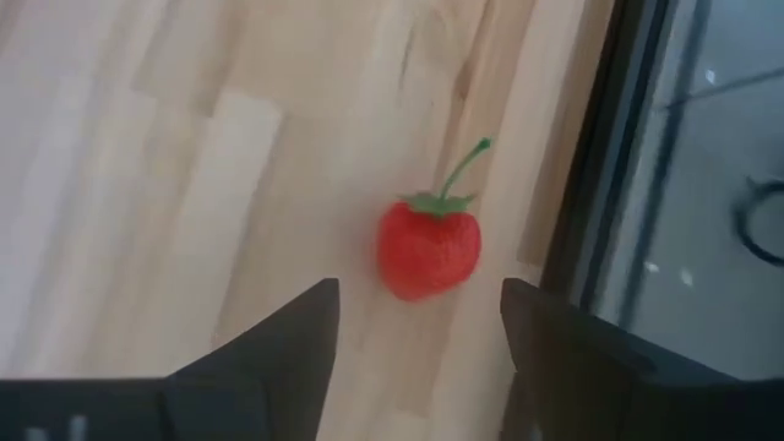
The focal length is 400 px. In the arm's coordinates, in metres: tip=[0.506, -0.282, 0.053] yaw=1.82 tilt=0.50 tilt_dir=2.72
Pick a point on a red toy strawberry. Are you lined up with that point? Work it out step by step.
Red toy strawberry: at (429, 230)
Where the gripper would land: (383, 275)
Offset right in the image ≈ 0.011 m
Offset up in the image ≈ 0.016 m
Image right, in the arm's axes = (cos(yaw), sin(yaw)) = (cos(1.82), sin(1.82)) = (-0.247, 0.969)
Image up, in the arm's axes = (-sin(yaw), cos(yaw)) = (-0.969, -0.247)
Move = offset right × image right + offset up × image up = 0.011 × (-0.247, 0.969) + 0.016 × (-0.969, -0.247) = (-0.018, 0.007) m
Target = tip + move = (0.506, -0.282) + (-0.018, 0.007) = (0.488, -0.275) m
Distance to move = √((-0.018)² + 0.007²) = 0.019 m
Lined up (within 0.02 m)? 0.019 < 0.02, so yes
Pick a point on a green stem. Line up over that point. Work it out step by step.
Green stem: at (447, 185)
Where the gripper would land: (383, 275)
Offset right in the image ≈ 0.028 m
Offset up in the image ≈ 0.034 m
Image right, in the arm's axes = (cos(yaw), sin(yaw)) = (cos(1.82), sin(1.82)) = (-0.247, 0.969)
Image up, in the arm's axes = (-sin(yaw), cos(yaw)) = (-0.969, -0.247)
Move = offset right × image right + offset up × image up = 0.028 × (-0.247, 0.969) + 0.034 × (-0.969, -0.247) = (-0.040, 0.019) m
Target = tip + move = (0.506, -0.282) + (-0.040, 0.019) = (0.466, -0.263) m
Distance to move = √((-0.040)² + 0.019²) = 0.044 m
Lined up before moving (within 0.02 m)? 0.044 ≥ 0.02, so no
